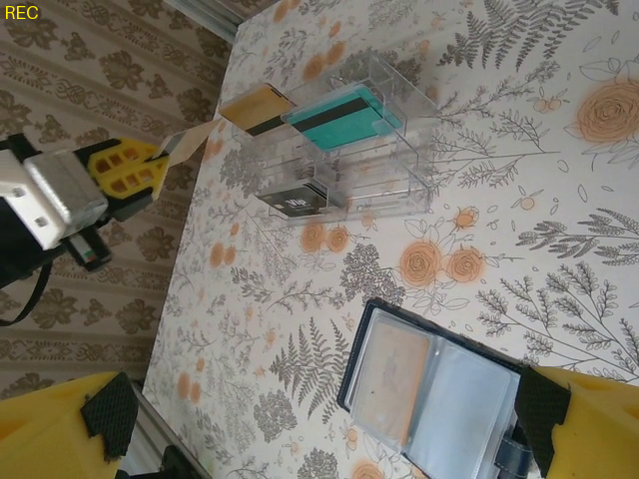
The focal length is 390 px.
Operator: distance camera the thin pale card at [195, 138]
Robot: Depth: 343 mm.
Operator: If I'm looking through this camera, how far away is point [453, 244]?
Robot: Around 319 mm.
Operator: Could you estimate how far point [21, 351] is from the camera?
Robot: Roughly 617 mm from the viewpoint.
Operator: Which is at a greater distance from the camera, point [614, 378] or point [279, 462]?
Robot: My answer is point [279, 462].
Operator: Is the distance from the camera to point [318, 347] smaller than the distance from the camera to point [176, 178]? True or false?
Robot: true
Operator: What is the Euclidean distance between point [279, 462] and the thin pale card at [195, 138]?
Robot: Around 336 mm, point to point.
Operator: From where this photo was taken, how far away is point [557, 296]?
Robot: Maybe 256 mm.
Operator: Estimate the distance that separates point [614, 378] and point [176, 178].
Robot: roughly 730 mm
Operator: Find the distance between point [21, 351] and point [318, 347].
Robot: ~528 mm
